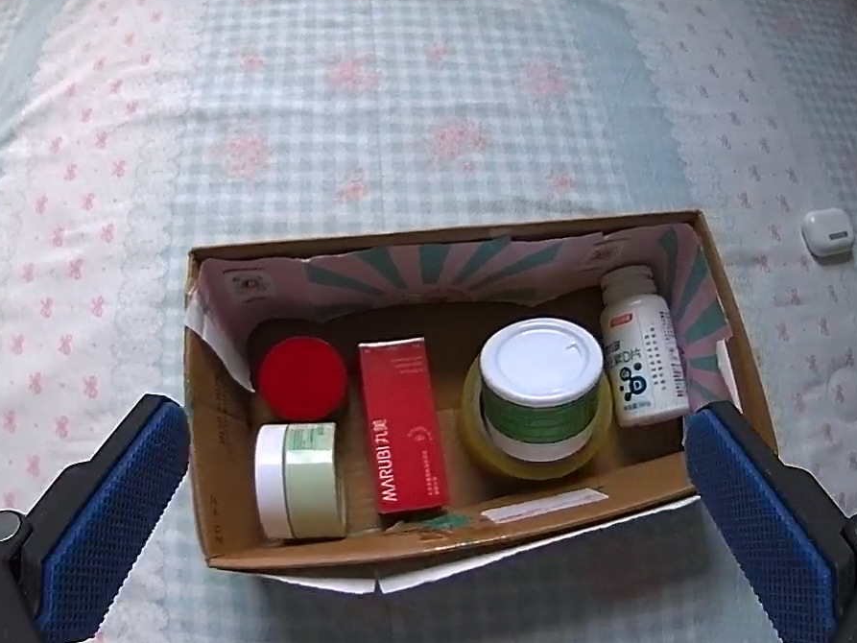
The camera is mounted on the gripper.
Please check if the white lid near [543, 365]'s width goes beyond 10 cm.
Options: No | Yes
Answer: No
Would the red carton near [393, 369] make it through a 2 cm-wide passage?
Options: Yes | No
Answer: No
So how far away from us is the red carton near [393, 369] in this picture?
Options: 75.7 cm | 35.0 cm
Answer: 35.0 cm
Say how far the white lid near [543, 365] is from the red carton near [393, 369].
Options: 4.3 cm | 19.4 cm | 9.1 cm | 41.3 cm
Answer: 9.1 cm
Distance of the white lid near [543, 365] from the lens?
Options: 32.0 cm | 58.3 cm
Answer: 32.0 cm
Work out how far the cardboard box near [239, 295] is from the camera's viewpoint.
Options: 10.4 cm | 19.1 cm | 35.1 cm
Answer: 35.1 cm
